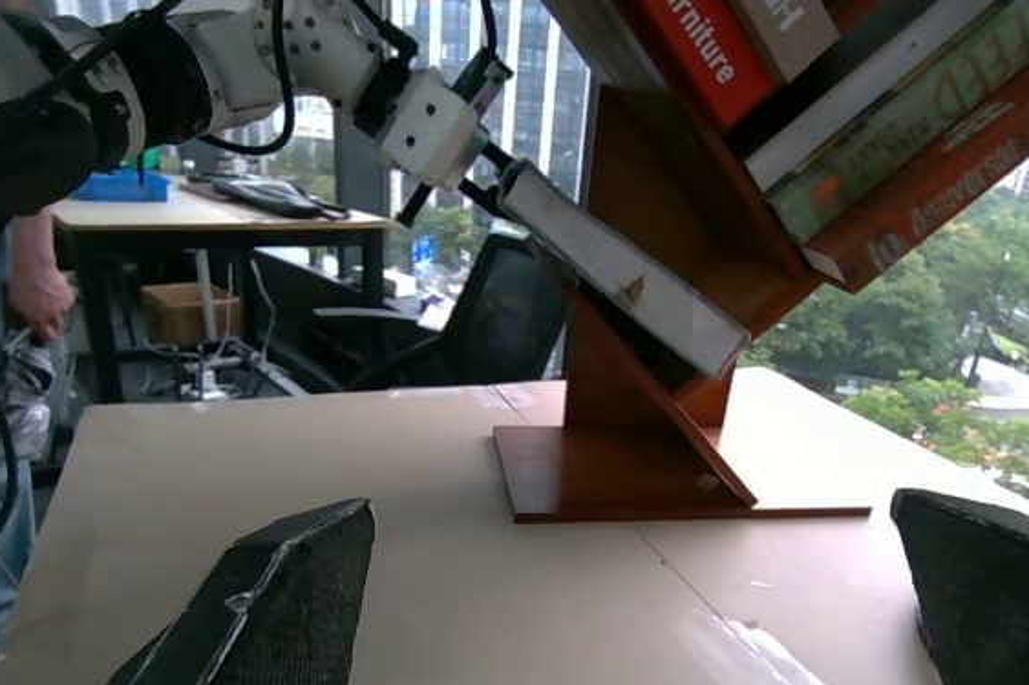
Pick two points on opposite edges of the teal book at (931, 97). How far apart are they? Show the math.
Real span ≈ 3.7 cm
Edges: (914, 75), (951, 122)
Span in the image = √((951 − 914)² + (122 − 75)²) = 60 px
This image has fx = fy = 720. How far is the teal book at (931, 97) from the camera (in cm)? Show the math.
Depth = focal length × real span / span in the image = 720 × 3.7 / 60 = 44.4 cm
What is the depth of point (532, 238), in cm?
48.8
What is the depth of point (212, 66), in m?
0.38
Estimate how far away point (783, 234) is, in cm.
48.2
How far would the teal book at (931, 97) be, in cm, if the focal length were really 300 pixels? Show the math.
Depth = focal length × real span / span in the image = 300 × 3.7 / 60 = 18.5 cm
